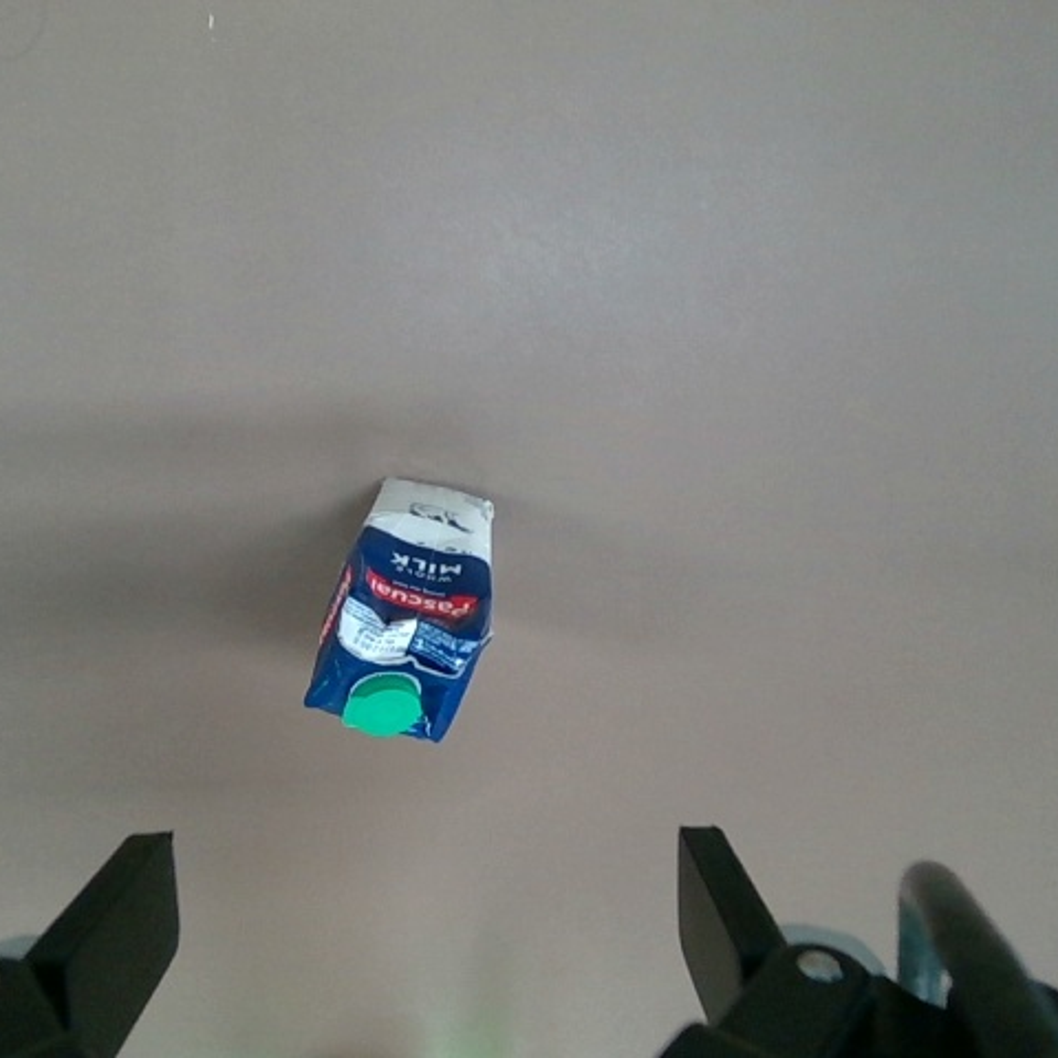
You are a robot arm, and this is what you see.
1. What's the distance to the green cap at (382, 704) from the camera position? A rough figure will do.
379 millimeters
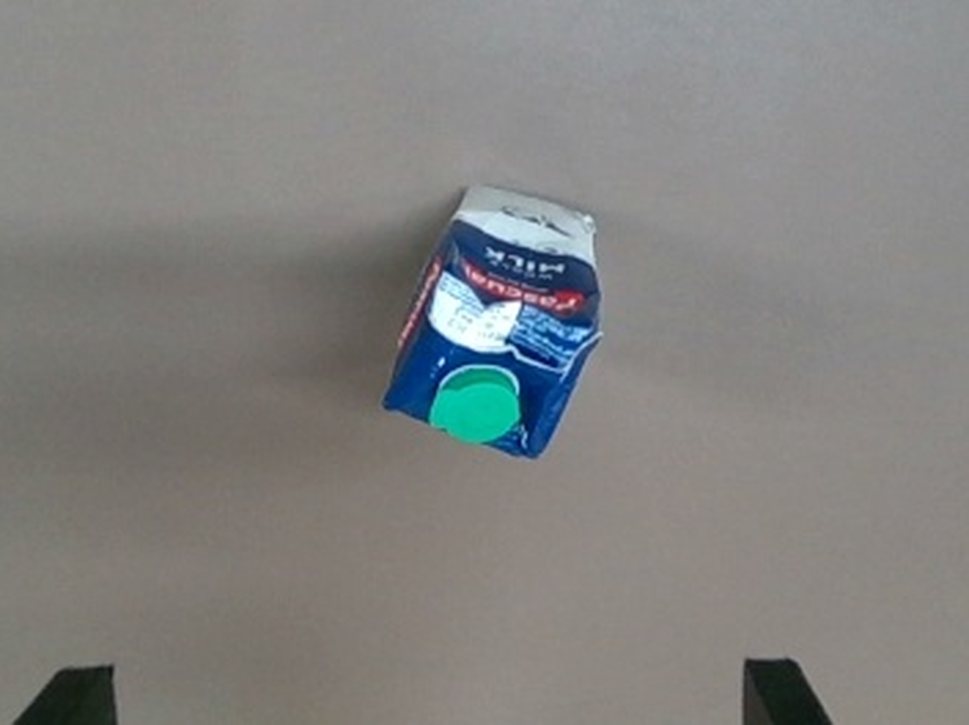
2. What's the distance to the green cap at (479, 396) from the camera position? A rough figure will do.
411 millimeters
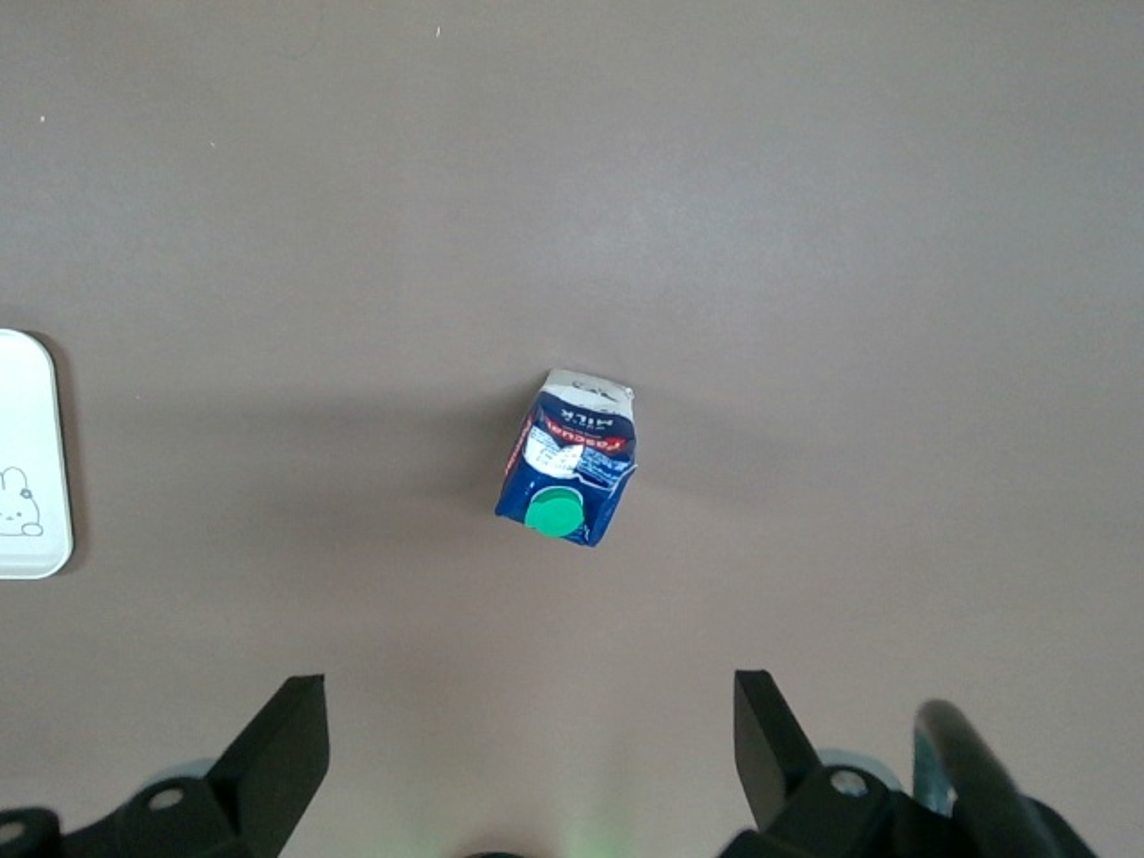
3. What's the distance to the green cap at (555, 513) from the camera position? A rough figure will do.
414 millimeters
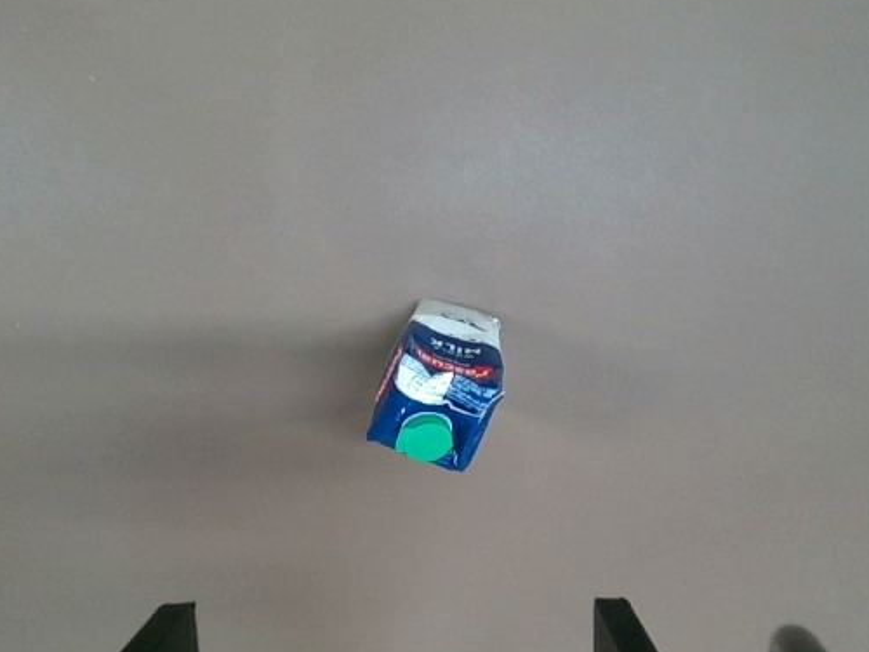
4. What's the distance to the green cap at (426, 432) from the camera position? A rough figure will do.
412 millimeters
